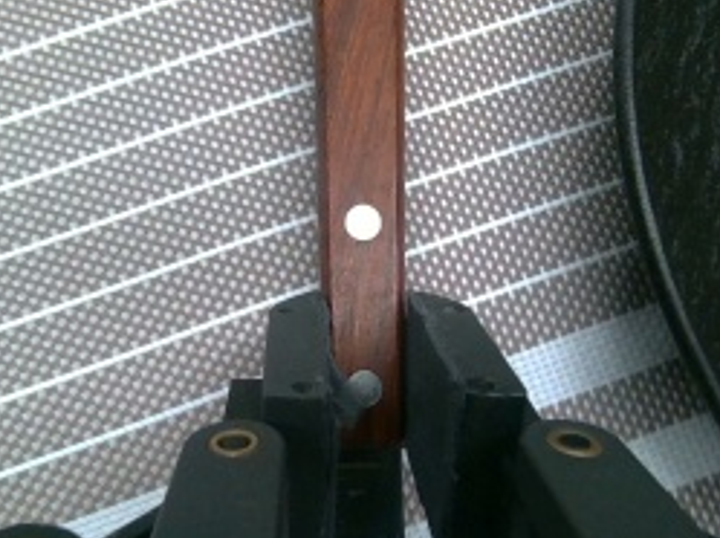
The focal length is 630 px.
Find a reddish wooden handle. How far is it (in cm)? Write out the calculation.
Position in the image: (348, 53)
Edge pixels: (319, 218), (400, 218)
Size in the image = 400 - 319 = 81 px
Actual size ~ 1.2 cm
Depth = focal length * actual size / size in the image = 630 * 1.2 / 81 = 9.3 cm
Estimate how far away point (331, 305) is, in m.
0.096
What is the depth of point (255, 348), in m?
0.116
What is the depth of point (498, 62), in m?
0.123
